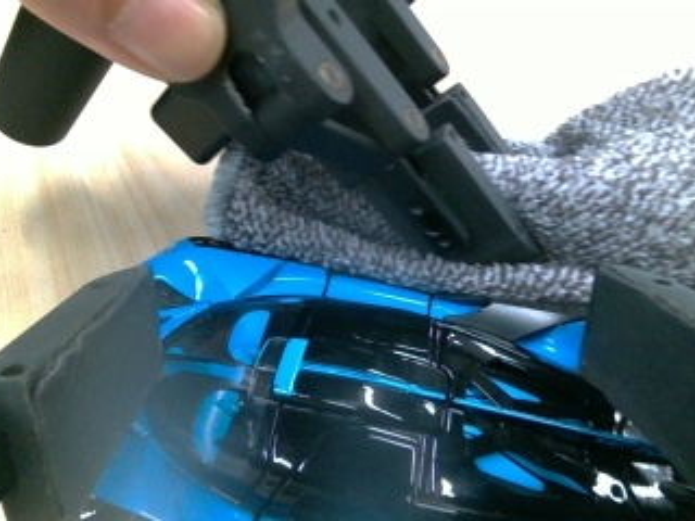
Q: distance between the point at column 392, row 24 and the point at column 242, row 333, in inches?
Approx. 3.2 in
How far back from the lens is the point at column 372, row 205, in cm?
Approx. 10.4 cm
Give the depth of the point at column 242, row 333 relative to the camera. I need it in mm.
Approx. 104 mm
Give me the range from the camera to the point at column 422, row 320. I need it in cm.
Approx. 10.4 cm
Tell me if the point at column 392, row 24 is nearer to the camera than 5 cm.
No
